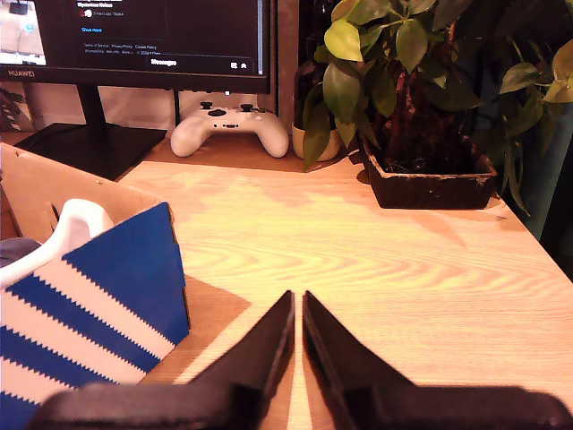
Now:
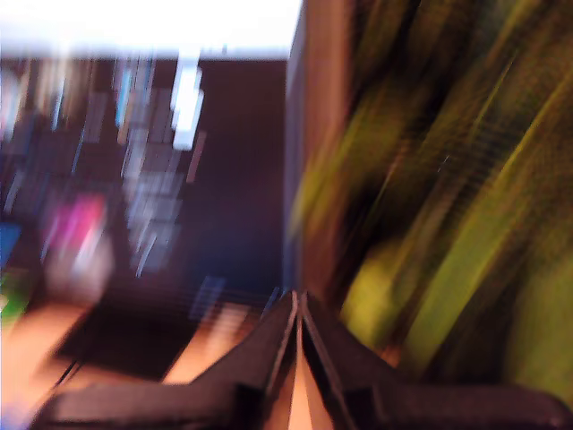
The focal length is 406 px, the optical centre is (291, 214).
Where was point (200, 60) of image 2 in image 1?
out of view
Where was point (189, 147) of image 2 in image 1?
out of view
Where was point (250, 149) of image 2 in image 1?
out of view
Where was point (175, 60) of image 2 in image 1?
out of view
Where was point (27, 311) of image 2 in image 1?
out of view
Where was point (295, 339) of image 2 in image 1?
on the gripper
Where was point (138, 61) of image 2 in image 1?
out of view
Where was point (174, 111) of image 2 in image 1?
out of view
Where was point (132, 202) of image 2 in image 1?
out of view
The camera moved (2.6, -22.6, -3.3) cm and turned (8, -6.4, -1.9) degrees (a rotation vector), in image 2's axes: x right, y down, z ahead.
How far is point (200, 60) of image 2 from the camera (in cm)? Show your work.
Match in image 1: out of view, so can't triangulate
Depth: about 39.4 cm
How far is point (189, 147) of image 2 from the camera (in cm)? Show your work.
Match in image 1: out of view, so can't triangulate
Depth: about 42.6 cm
